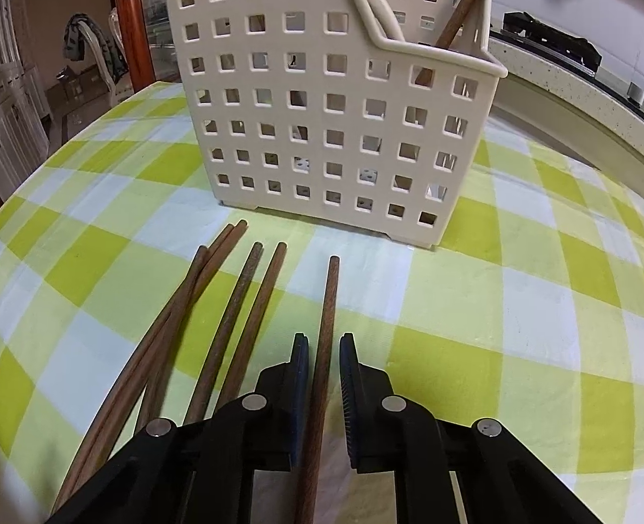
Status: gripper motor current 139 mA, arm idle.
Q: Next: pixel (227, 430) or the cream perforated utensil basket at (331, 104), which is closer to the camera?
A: pixel (227, 430)
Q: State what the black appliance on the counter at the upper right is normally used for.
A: Cooking food
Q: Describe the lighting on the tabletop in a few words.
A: Bright and fairly even
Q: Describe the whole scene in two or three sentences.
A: Several thin brown sticks that look like chopsticks lie on a table covered with a green and white checked cloth, with a cream perforated basket standing behind them. Black gripper jaws reach in from the bottom edge, near the sticks. A stove on a countertop is partly visible at the upper right, and a chair with something draped over it is at the upper left.
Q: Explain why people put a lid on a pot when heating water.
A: A lid traps heat and steam, so the water boils sooner.
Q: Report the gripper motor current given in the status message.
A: The gripper motor current is 139 mA.
